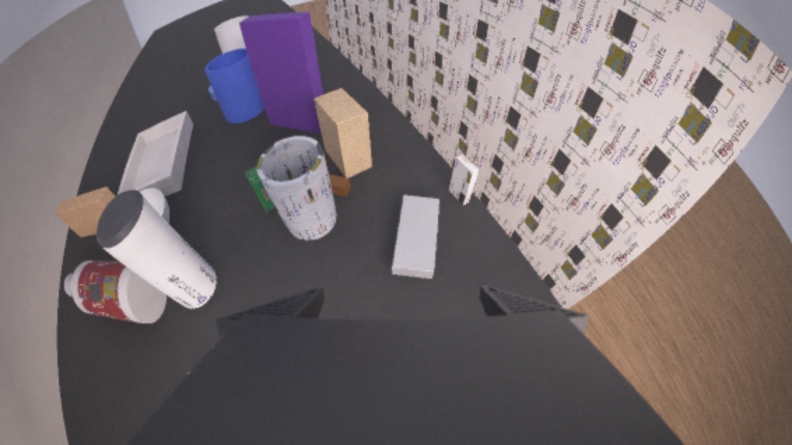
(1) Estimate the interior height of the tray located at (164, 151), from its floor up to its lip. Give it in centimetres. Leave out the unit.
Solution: 2.3
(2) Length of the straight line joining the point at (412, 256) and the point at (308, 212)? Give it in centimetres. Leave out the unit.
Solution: 10.2
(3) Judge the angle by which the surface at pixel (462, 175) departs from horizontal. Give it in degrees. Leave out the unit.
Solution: 90
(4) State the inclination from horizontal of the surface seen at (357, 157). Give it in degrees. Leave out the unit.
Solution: 90
